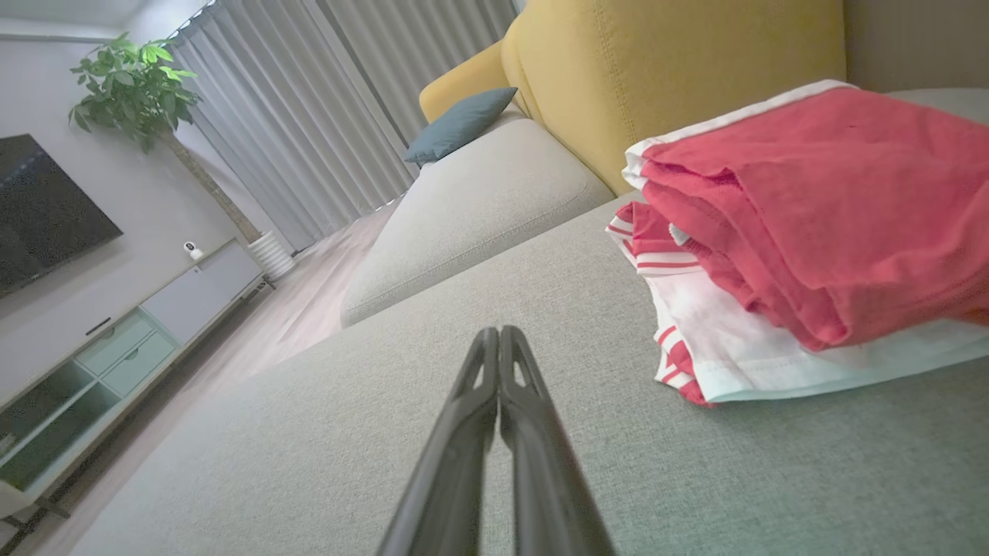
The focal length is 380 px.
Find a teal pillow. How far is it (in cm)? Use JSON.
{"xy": [472, 114], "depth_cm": 163.4}
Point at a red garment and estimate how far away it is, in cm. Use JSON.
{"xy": [825, 195], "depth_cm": 14.1}
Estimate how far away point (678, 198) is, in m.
0.180
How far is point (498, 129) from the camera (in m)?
1.456
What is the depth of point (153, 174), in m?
2.765
